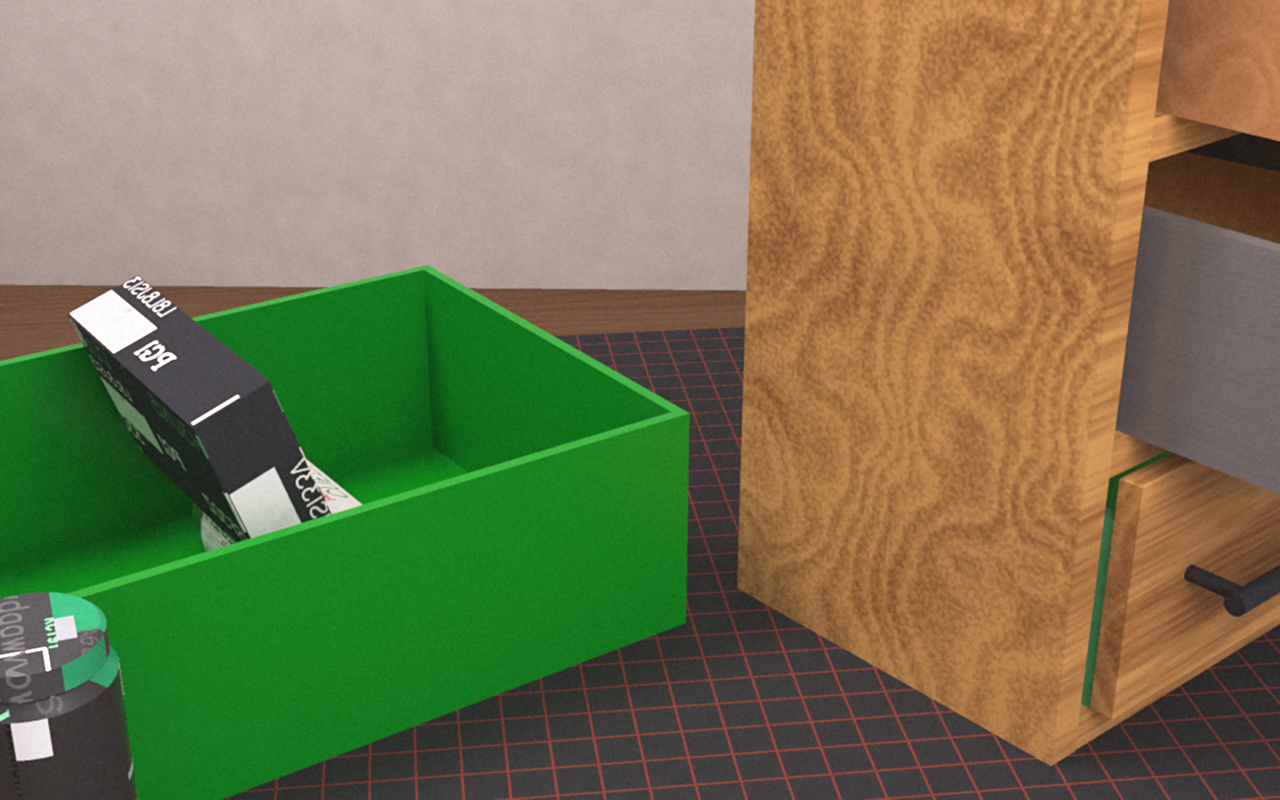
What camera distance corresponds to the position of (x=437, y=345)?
107.4 centimetres

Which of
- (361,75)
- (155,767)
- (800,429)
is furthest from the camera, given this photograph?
(361,75)

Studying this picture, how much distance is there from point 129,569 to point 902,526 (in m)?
0.422

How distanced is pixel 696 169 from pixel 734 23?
0.260 metres

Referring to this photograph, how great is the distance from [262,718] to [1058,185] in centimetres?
41.2

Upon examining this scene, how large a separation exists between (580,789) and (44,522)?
14.26 inches

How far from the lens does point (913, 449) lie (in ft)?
2.726

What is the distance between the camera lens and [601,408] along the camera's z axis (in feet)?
3.069

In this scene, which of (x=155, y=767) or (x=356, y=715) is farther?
(x=356, y=715)

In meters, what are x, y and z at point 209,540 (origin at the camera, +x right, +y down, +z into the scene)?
(-0.223, 0.073, 0.926)

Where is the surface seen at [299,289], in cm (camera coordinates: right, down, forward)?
(-60.6, -19.7, 317.9)

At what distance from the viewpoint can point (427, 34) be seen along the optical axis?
9.848 feet

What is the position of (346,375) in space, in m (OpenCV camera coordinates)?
(-0.174, -0.014, 1.058)

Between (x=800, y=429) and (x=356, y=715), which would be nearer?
(x=356, y=715)

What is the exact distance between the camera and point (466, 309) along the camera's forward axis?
3.386ft

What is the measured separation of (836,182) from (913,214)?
0.156ft

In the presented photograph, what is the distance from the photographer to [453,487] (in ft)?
2.655

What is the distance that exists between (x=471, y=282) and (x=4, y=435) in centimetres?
225.1

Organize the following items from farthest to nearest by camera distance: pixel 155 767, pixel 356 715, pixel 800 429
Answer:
pixel 800 429, pixel 356 715, pixel 155 767

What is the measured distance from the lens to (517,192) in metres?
3.114

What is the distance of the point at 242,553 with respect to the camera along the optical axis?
75.5 cm

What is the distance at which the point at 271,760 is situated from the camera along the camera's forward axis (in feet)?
2.629
